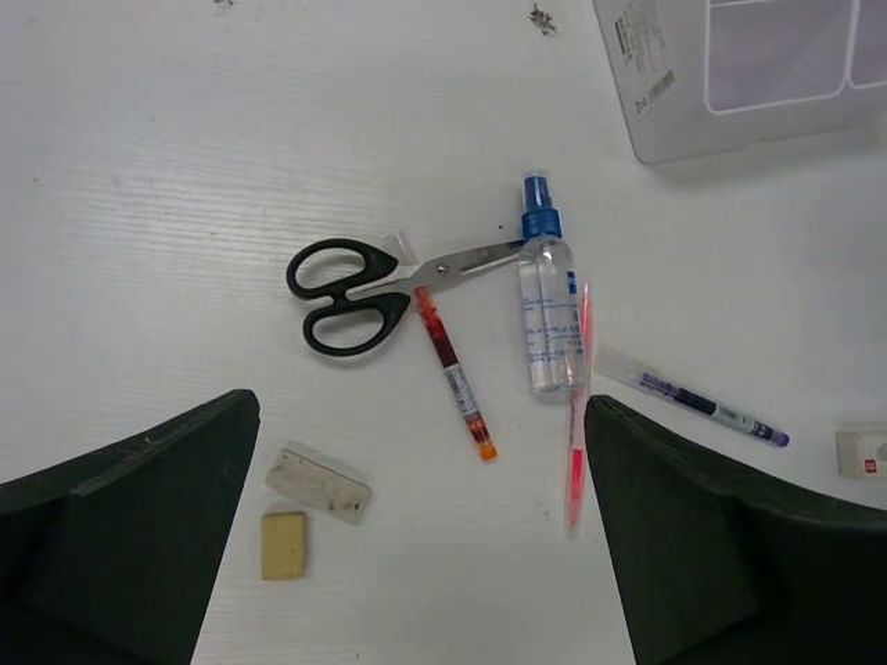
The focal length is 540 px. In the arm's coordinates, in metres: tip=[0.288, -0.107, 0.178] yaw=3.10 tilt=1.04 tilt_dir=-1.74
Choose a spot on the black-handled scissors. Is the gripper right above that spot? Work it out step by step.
Black-handled scissors: pixel (380, 290)
Where the gripper would land: (365, 409)
Offset right in the image: about 0.004 m
Offset up in the image: about 0.065 m
Image right, in the arm's axes = (cos(yaw), sin(yaw)) = (cos(3.10), sin(3.10)) = (-0.999, 0.042)
Image up, in the arm's axes = (-sin(yaw), cos(yaw)) = (-0.042, -0.999)
Move = offset right * image right + offset up * image up = 0.004 * (-0.999, 0.042) + 0.065 * (-0.042, -0.999) = (-0.007, -0.065) m
Goal = tip + move = (0.288, -0.107) + (-0.007, -0.065) = (0.281, -0.172) m
Distance to move = sqrt((-0.007)^2 + (-0.065)^2) = 0.065 m
Lined up (within 0.02 m)? 0.065 >= 0.02, so no
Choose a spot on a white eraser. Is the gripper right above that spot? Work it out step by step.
White eraser: pixel (297, 477)
Where the gripper would land: (365, 409)
Offset right in the image: about -0.037 m
Offset up in the image: about -0.037 m
Image right, in the arm's axes = (cos(yaw), sin(yaw)) = (cos(3.10), sin(3.10)) = (-0.999, 0.042)
Image up, in the arm's axes = (-sin(yaw), cos(yaw)) = (-0.042, -0.999)
Move = offset right * image right + offset up * image up = -0.037 * (-0.999, 0.042) + (-0.037) * (-0.042, -0.999) = (0.039, 0.035) m
Goal = tip + move = (0.288, -0.107) + (0.039, 0.035) = (0.327, -0.072) m
Distance to move = sqrt(0.039^2 + 0.035^2) = 0.052 m
Lined up (within 0.02 m)? 0.052 >= 0.02, so no
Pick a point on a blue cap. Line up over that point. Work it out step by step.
Blue cap: pixel (541, 220)
Where the gripper would land: (365, 409)
Offset right in the image: about 0.096 m
Offset up in the image: about 0.110 m
Image right, in the arm's axes = (cos(yaw), sin(yaw)) = (cos(3.10), sin(3.10)) = (-0.999, 0.042)
Image up, in the arm's axes = (-sin(yaw), cos(yaw)) = (-0.042, -0.999)
Move = offset right * image right + offset up * image up = 0.096 * (-0.999, 0.042) + 0.110 * (-0.042, -0.999) = (-0.101, -0.106) m
Goal = tip + move = (0.288, -0.107) + (-0.101, -0.106) = (0.187, -0.213) m
Distance to move = sqrt((-0.101)^2 + (-0.106)^2) = 0.146 m
Lined up before moving (within 0.02 m)? 0.146 >= 0.02, so no
